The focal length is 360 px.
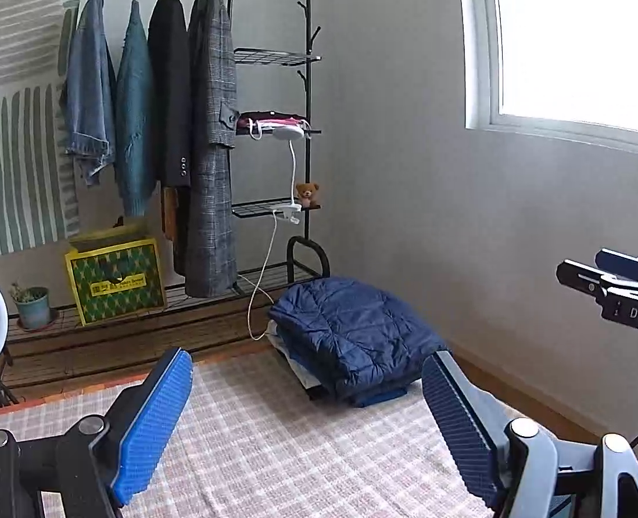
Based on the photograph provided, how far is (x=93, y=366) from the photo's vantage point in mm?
1128

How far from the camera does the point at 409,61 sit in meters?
1.292

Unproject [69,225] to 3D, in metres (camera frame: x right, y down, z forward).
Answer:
(-0.823, -0.115, 0.981)

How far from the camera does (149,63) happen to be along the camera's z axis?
832 mm

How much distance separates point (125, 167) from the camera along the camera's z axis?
85.7 cm

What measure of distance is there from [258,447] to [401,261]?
3.807 feet

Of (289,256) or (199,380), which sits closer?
(199,380)

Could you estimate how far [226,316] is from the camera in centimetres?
153.3

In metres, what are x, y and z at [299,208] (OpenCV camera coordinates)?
(-0.069, -0.181, 1.276)

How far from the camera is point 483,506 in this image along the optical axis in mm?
412

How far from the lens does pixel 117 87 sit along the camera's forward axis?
2.636ft

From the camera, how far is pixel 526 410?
982mm

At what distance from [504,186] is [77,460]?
1.252 meters

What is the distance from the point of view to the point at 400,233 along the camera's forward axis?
1.541 m

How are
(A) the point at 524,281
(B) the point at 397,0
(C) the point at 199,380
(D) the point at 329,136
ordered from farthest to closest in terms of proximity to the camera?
(D) the point at 329,136 → (B) the point at 397,0 → (A) the point at 524,281 → (C) the point at 199,380

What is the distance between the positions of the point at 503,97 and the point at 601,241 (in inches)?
25.11

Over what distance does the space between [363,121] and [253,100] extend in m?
0.532

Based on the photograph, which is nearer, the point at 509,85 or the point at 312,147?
the point at 509,85

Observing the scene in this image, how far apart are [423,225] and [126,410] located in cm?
143.1

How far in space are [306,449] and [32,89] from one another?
1.253m

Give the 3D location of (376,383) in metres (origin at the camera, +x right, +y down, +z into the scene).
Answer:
(0.103, 0.222, 0.612)

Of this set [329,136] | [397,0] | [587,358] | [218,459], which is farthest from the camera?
[329,136]

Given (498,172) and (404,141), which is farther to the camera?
(404,141)
